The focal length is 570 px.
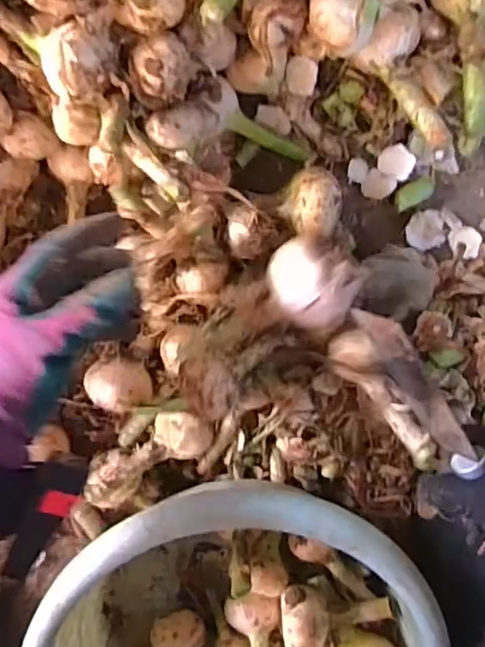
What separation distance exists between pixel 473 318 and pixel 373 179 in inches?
6.01

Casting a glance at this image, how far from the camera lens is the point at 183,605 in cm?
54.9

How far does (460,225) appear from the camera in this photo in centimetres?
50.2

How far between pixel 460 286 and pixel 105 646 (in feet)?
1.546

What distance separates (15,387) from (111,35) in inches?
9.09

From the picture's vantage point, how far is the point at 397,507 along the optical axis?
0.519 m

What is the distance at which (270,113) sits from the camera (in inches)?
19.21

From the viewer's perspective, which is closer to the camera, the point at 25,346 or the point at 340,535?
the point at 25,346

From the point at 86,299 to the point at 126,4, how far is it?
18.8cm

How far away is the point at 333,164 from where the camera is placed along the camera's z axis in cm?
49.9

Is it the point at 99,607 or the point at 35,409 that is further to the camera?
the point at 99,607

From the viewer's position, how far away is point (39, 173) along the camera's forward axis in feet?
1.655

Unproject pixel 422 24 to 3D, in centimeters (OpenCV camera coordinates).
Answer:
(14.8, -24.6, 45.1)

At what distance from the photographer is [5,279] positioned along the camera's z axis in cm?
34.8

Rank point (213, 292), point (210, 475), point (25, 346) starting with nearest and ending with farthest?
point (25, 346)
point (213, 292)
point (210, 475)

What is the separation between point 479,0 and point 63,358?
0.399 metres

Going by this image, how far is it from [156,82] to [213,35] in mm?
56

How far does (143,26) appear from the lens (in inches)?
14.41

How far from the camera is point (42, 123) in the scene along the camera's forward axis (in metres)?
0.445

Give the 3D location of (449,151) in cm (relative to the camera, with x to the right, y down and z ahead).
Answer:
(19.0, -15.7, 50.2)

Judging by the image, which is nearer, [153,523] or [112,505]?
[153,523]

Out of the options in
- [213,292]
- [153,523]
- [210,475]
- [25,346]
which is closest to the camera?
[25,346]

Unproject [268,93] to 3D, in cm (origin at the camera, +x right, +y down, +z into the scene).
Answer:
(2.3, -19.3, 47.0)
